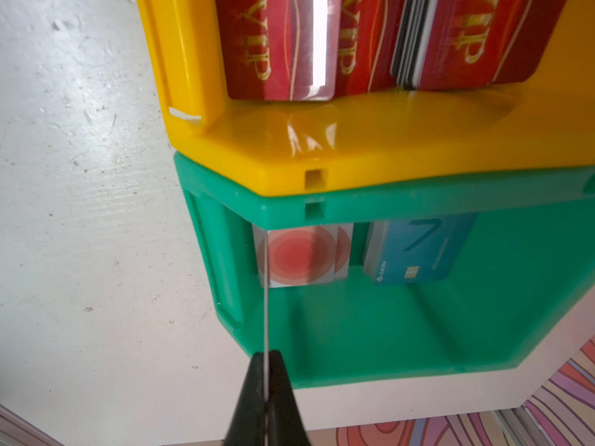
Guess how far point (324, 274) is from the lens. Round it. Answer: 19cm
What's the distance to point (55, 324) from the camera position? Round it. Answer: 20cm
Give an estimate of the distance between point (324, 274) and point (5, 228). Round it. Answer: 22cm
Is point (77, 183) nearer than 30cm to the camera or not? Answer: yes
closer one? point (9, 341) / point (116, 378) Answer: point (9, 341)
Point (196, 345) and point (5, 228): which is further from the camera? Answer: point (196, 345)
